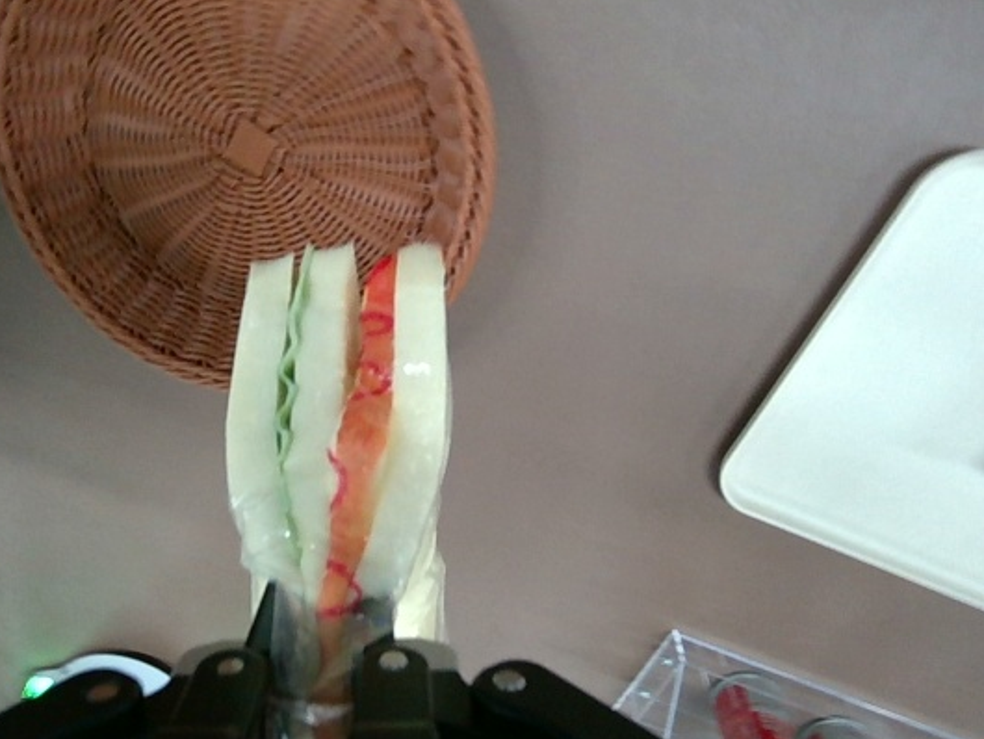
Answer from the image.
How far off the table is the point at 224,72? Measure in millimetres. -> 16 mm
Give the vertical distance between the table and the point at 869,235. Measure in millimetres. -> 0 mm
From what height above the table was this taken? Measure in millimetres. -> 452 mm
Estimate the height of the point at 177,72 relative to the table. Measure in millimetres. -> 16 mm
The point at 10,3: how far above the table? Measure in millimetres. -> 56 mm
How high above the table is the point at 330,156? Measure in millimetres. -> 16 mm
